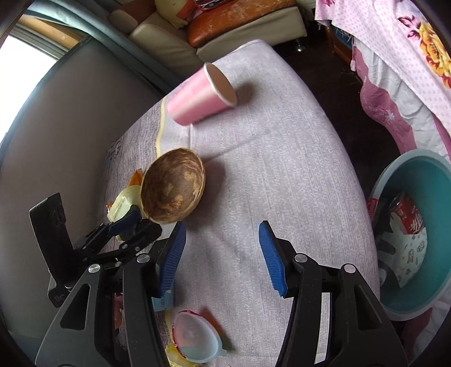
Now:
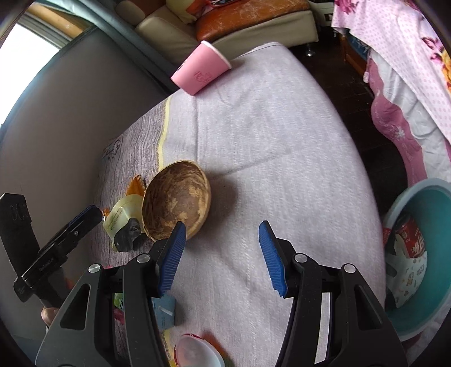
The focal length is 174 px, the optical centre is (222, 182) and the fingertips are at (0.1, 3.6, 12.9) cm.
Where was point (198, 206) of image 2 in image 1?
[193, 188]
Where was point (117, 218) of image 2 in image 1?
[120, 207]
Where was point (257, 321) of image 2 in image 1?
[249, 292]
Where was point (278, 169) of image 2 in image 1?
[258, 148]
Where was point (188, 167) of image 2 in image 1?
[183, 154]
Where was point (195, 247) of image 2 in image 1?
[189, 224]
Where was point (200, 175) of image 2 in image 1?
[195, 160]
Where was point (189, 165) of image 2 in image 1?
[184, 151]
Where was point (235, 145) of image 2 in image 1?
[222, 132]
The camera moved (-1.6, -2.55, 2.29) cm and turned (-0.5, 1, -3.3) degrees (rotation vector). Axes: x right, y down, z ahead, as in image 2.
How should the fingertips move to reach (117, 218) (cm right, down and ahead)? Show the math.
In image 1: (120, 207)
Lens distortion: too large to triangulate
Estimated depth ~ 21.6 cm
Right of the camera ~ -15.4 cm
Down from the camera ~ 5.3 cm
Offset = (right, down, depth) - fingertips = (-15.4, 5.3, 21.6) - (0.1, 3.6, 12.9) = (-15.5, 1.7, 8.7) cm
Would closing now pinch that exact spot? no
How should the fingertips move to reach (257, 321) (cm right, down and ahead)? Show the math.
In image 1: (249, 292)
Lens distortion: too large to triangulate
Estimated depth ~ 12.8 cm
Right of the camera ~ 3.5 cm
Down from the camera ~ 13.8 cm
Offset = (right, down, depth) - fingertips = (3.5, 13.8, 12.8) - (0.1, 3.6, 12.9) = (3.4, 10.2, -0.1) cm
Would closing now pinch that exact spot? no
